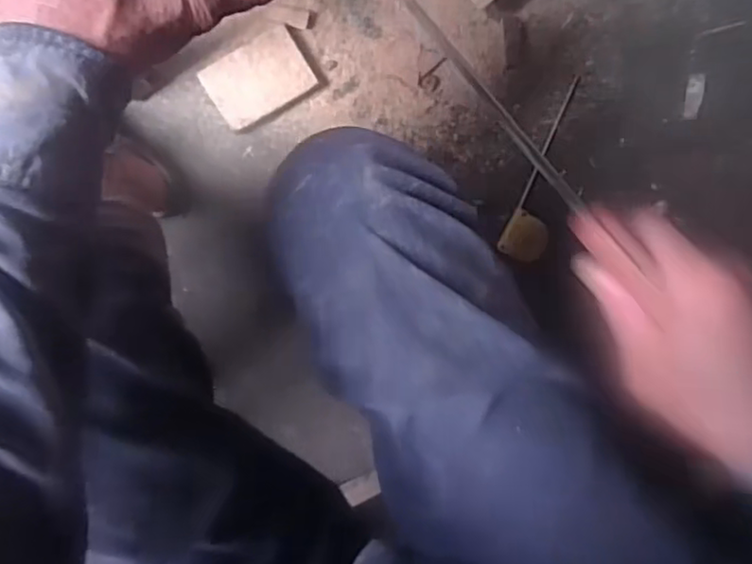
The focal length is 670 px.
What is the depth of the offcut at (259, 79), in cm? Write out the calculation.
Edges: (215, 109), (304, 52)
Real size: about 12.6 cm
Size in pixels = sqrt((304 - 215)^2 + (109 - 52)^2) = 106 px
Depth = focal length * real size / size in pixels = 670 * 12.6 / 106 = 79.6 cm
